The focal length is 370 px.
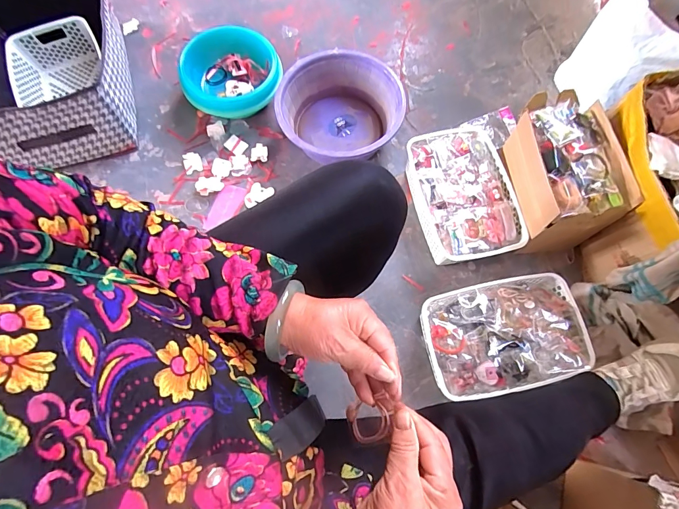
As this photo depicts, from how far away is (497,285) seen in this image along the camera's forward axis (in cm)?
72.3

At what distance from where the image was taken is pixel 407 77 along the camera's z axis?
3.291 feet

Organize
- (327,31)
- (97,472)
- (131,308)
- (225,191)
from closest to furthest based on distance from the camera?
(97,472), (131,308), (225,191), (327,31)

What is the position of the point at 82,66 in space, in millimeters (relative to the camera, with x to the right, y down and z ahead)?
(-726, -531, 1040)

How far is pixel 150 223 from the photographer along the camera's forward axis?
1.060ft

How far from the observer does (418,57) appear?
102.0 cm

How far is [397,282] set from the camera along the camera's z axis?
0.80 m

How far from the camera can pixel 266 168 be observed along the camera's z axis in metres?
0.91

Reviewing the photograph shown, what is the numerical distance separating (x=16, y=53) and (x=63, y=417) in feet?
4.02

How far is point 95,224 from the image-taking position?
300 millimetres

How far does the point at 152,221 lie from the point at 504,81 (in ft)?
3.32

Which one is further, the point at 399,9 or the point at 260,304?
the point at 399,9

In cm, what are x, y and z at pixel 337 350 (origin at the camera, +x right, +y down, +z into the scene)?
(-0.1, 7.9, 30.5)

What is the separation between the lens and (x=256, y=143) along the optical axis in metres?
0.93

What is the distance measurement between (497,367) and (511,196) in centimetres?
36.8

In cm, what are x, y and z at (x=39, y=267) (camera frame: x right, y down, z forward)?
(-16.0, 0.7, 19.7)

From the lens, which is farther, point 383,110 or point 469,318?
point 383,110

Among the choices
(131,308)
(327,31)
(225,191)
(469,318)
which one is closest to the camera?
(131,308)

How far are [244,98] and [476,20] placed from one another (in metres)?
0.72

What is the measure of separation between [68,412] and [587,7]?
1.47 m

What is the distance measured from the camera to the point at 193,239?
33.5 centimetres

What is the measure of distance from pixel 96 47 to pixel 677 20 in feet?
4.61

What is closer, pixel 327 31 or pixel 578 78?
pixel 578 78
